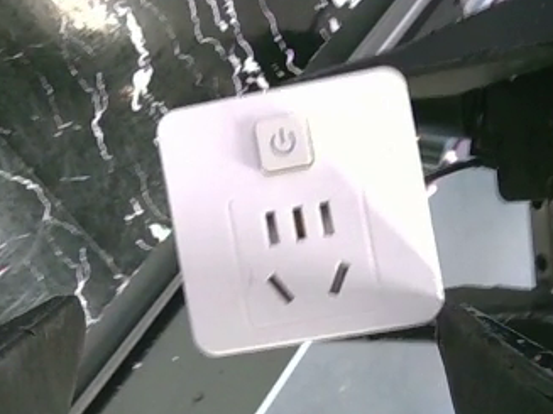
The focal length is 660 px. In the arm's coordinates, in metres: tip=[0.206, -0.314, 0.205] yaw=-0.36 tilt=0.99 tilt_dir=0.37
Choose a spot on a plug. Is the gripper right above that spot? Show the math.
Plug: pixel (295, 183)
Where the gripper would land: (247, 304)
Gap right in the picture ~ 0.012 m
Gap up in the picture ~ 0.027 m
Picture right, in the arm's axes = (cos(yaw), sin(yaw)) = (cos(-0.36), sin(-0.36)) = (0.936, -0.352)
Picture up, in the arm's axes = (-sin(yaw), cos(yaw)) = (0.352, 0.936)
Move = gap right * picture right + gap up * picture up = 0.012 * (0.936, -0.352) + 0.027 * (0.352, 0.936) = (0.021, 0.021) m
Goal = tip + move = (0.206, -0.314) + (0.021, 0.021) = (0.227, -0.293) m
Distance to move = sqrt(0.021**2 + 0.021**2) = 0.030 m
Lined up (within 0.02 m)? 0.030 >= 0.02, so no
